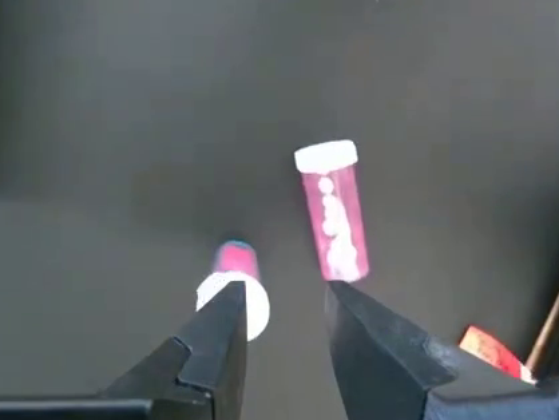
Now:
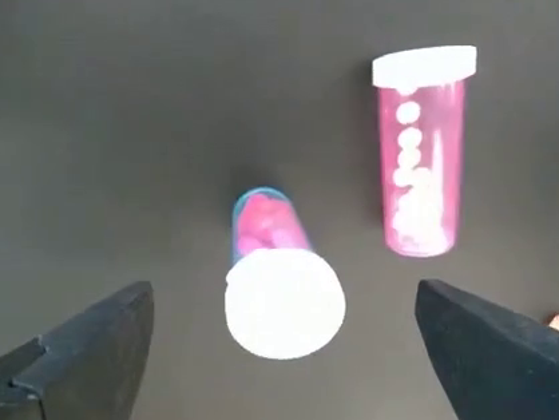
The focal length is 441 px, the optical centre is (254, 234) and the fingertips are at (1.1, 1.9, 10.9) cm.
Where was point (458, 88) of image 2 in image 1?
[351, 169]
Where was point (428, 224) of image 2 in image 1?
[348, 259]
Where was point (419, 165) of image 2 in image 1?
[336, 219]
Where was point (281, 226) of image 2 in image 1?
[239, 262]
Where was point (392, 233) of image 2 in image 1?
[326, 267]
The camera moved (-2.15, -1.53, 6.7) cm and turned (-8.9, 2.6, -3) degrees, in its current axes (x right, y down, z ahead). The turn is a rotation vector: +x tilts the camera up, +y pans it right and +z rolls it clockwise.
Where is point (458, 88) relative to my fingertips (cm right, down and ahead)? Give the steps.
In image 1: (351, 169)
Lens distortion: small
Corrected for the turn = (351, 169) rotated by (8.9, -2.6, 3) degrees = (338, 103)
Parallax in x = 338 - 458 = -120 px
Pixels from centre = 338 - 254 = 84 px
Depth = (focal length * move right - pixels from centre * move ahead) / parallax = (441 * (-2.15) - 84 * 6.7) / (-120) = (-948.15 - 562.8) / (-120) = -1510.95 / (-120) = 12.6 cm
Right of the camera = (x - centre x) * depth / focal length = (458 - 254) * 12.6 / 441 = 5.8 cm
Down from the camera = (y - centre y) * depth / focal length = (88 - 234) * 12.6 / 441 = -4.2 cm
Offset = (right, down, depth) - fingertips = (5.8, -4.2, 12.6) - (1.1, 1.9, 10.9) = (4.7, -6.1, 1.7) cm
Between the fingers? no
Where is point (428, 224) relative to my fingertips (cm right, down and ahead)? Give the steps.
In image 1: (348, 259)
Lens distortion: small
Corrected for the turn = (348, 259) rotated by (8.9, -2.6, 3) degrees = (328, 195)
Parallax in x = 328 - 428 = -100 px
Pixels from centre = 328 - 254 = 74 px
Depth = (focal length * move right - pixels from centre * move ahead) / parallax = (441 * (-2.15) - 74 * 6.7) / (-100) = (-948.15 - 495.8) / (-100) = -1443.95 / (-100) = 14.4 cm
Right of the camera = (x - centre x) * depth / focal length = (428 - 254) * 14.4 / 441 = 5.7 cm
Down from the camera = (y - centre y) * depth / focal length = (224 - 234) * 14.4 / 441 = -0.3 cm
Offset = (right, down, depth) - fingertips = (5.7, -0.3, 14.4) - (1.1, 1.9, 10.9) = (4.6, -2.2, 3.5) cm
Between the fingers? no
